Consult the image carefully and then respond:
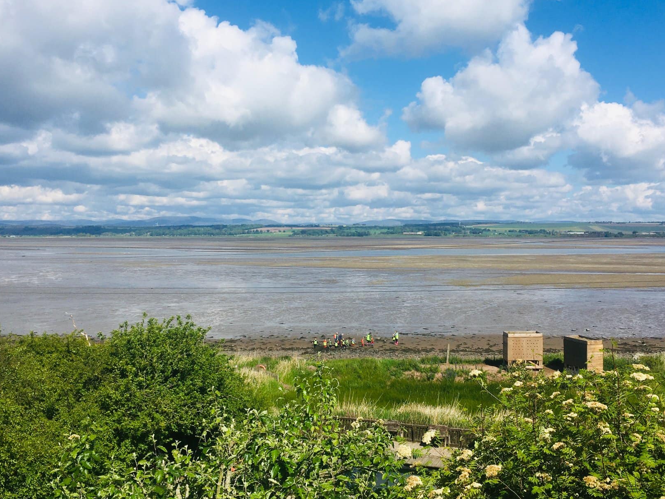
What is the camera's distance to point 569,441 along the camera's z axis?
6.59 meters

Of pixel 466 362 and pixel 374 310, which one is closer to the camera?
pixel 466 362

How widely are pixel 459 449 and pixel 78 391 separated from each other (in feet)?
37.2

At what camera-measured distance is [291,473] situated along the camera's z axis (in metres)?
6.22

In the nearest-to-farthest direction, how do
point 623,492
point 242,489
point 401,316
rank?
point 623,492
point 242,489
point 401,316

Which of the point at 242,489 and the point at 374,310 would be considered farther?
the point at 374,310

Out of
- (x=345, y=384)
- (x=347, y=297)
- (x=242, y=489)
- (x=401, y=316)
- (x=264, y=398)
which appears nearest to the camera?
(x=242, y=489)

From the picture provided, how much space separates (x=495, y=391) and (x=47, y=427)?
1657 cm

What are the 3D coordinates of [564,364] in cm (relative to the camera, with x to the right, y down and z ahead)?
(1099, 545, 2513)

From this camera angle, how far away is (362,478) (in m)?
6.68

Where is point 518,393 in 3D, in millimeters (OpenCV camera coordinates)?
(2826, 2176, 8084)

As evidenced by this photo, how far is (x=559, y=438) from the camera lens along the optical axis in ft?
22.4

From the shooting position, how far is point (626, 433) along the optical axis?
655 centimetres

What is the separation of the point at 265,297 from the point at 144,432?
157 feet

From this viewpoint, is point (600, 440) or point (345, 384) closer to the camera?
point (600, 440)

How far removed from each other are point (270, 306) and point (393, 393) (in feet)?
110

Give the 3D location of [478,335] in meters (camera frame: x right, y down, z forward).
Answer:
(11.43, 6.71, 41.49)

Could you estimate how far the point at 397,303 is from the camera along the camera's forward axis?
5649 cm

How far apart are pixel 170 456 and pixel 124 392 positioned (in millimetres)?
3092

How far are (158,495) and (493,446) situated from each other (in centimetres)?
418

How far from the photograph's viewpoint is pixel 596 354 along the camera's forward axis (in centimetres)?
2394

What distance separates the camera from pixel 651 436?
20.5 feet

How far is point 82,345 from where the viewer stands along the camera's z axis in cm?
1750
